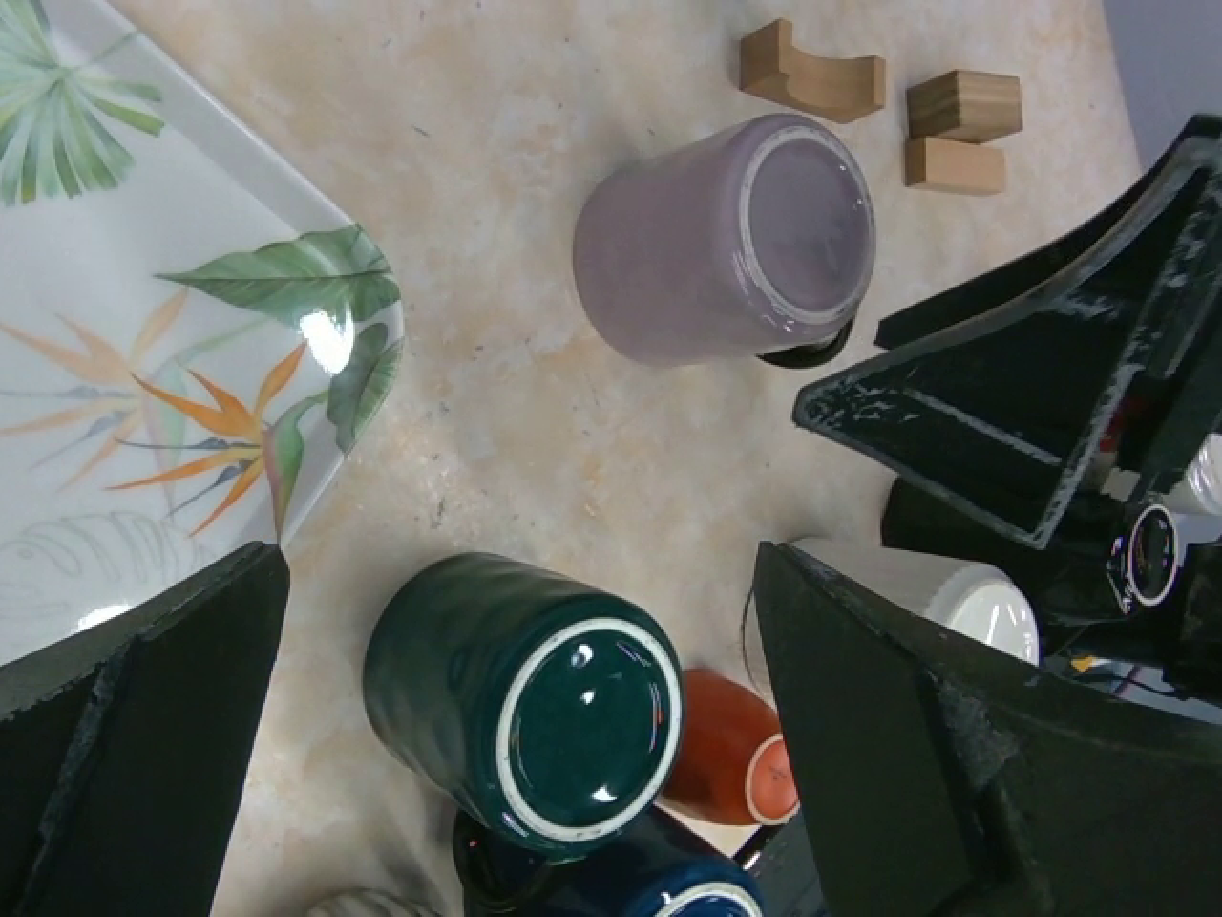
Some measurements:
From the camera's view, is it untrue that the dark green mug is not to the right of the small wooden block @ (961, 104)? -> no
If y coordinates were measured upward from the bottom edge of the photo, which of the dark green mug or the small wooden block @ (961, 104) would have the smaller y? -> the dark green mug
If they were exactly equal in size, which would fill less of the frame: the small wooden block @ (961, 104) or the dark green mug? -> the small wooden block
If you stood in front of the camera facing into its lens, which hand would be on the side of the small wooden block @ (961, 104): right or left? -> left
Is the claim 'the small wooden block @ (961, 104) is nearer the camera than the dark green mug' true? -> no
